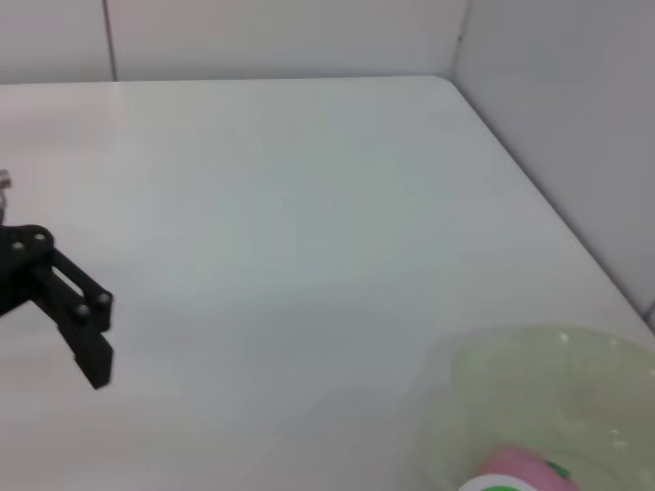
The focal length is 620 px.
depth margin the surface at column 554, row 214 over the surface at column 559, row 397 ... 18 cm.
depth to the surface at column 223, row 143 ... 62 cm.
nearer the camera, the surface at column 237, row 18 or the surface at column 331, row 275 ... The surface at column 331, row 275.
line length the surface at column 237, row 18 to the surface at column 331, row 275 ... 33 cm.
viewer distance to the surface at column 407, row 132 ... 68 cm.
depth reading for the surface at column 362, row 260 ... 52 cm.
